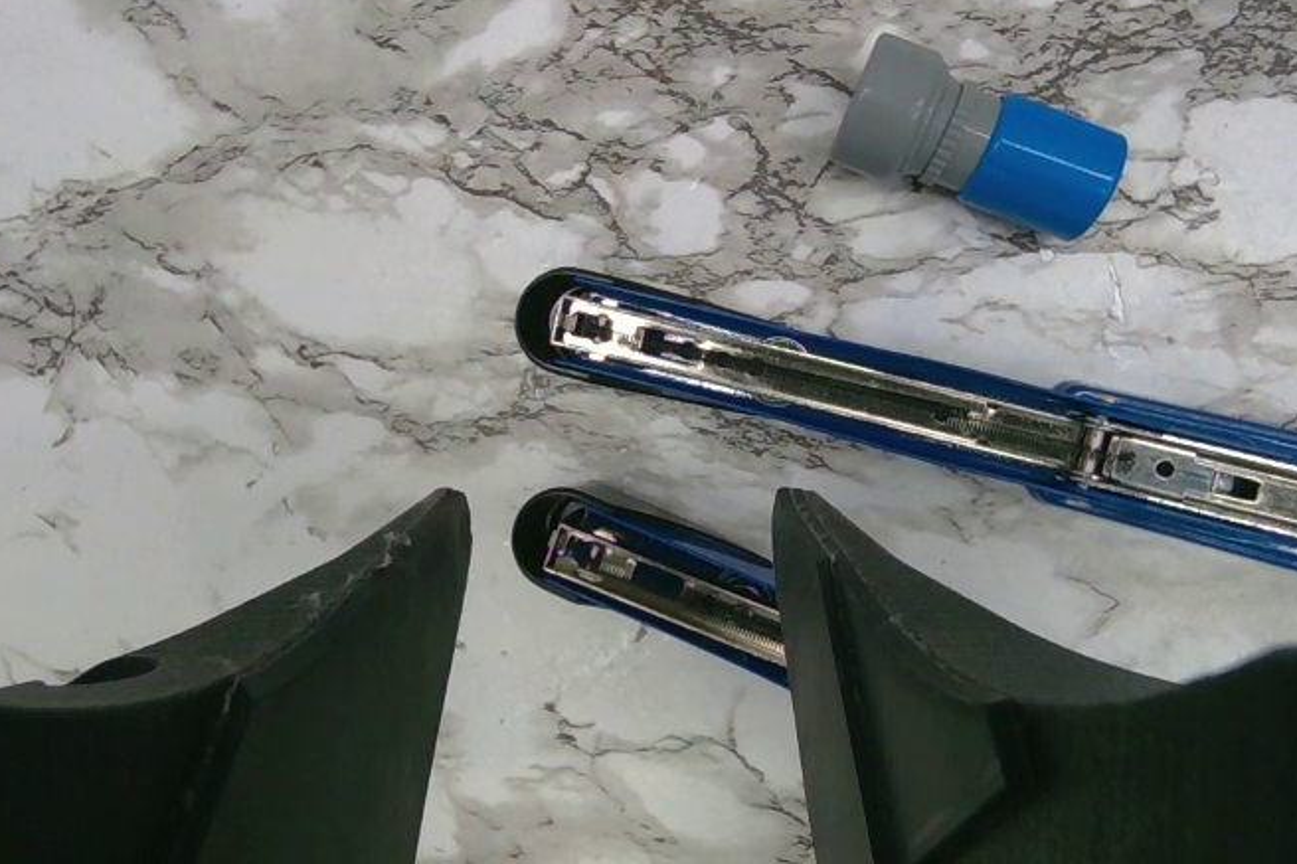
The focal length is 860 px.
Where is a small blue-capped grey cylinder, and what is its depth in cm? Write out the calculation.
Pixel: (1027, 161)
Edge pixels: (855, 94), (1106, 201)
Size in pixels = √((1106 - 855)² + (201 - 94)²) = 273 px
True size ≈ 6.3 cm
Distance = focal length × true size / size in pixels = 860 × 6.3 / 273 = 19.8 cm
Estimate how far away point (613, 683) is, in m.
0.246
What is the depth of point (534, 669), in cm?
24.9
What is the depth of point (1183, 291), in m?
0.218
